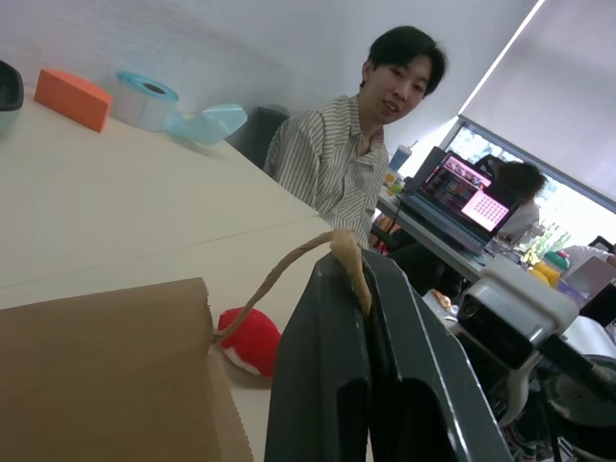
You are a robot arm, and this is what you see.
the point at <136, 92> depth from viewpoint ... 26.8in
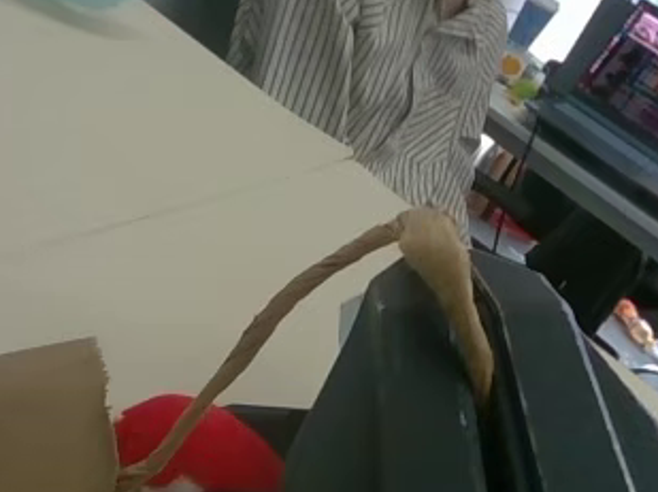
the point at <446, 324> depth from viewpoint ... 2.8in
